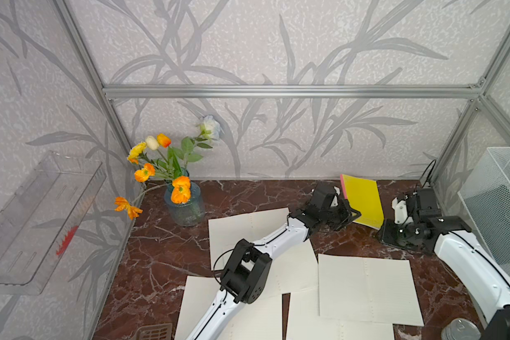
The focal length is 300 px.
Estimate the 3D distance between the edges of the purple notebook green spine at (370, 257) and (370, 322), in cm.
20.8
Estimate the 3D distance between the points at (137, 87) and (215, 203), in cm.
46.7
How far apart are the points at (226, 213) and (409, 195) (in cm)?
65.3
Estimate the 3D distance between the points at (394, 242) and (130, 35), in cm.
91.1
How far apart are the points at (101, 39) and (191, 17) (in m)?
0.269
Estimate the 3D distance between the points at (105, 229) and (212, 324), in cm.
57.6
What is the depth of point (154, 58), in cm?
90.3
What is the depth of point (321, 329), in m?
0.855
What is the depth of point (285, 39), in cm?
86.6
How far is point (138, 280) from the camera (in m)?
0.959
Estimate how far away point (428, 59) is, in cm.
91.0
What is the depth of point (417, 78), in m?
0.958
